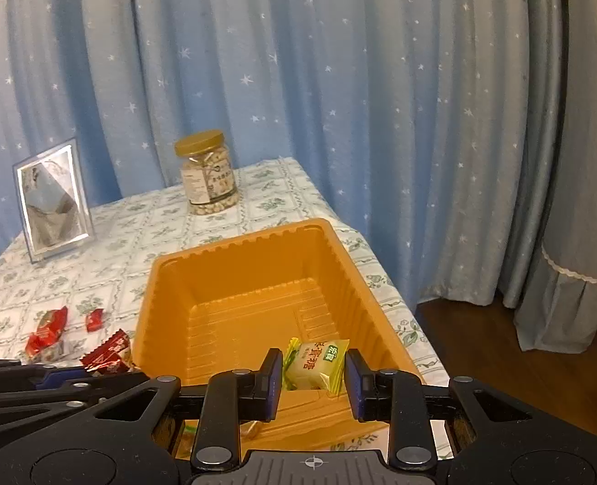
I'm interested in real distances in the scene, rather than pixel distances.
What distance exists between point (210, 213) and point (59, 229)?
0.319 m

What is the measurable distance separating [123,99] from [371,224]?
81.6cm

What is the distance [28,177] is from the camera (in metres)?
0.533

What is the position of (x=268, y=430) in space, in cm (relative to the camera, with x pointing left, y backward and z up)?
(2.6, -24.8, -15.1)

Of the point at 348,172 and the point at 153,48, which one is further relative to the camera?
the point at 348,172

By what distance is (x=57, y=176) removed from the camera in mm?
549

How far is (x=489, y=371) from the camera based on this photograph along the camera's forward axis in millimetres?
1040

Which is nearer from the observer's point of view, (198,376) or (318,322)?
(198,376)

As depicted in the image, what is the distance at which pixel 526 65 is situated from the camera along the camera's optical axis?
78.9cm

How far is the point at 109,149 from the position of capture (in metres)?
0.737

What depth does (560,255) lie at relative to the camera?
89.5cm

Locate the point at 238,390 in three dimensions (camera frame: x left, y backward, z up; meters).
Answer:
(0.017, -0.087, -0.040)

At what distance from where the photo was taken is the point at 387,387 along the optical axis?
92mm

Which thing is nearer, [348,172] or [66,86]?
[66,86]

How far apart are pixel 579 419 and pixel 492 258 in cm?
71.5

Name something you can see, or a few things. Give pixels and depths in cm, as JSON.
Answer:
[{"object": "yellow-green snack packet", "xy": [316, 365], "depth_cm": 13.0}]

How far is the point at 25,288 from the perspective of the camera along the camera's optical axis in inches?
19.34

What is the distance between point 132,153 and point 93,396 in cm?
77.6
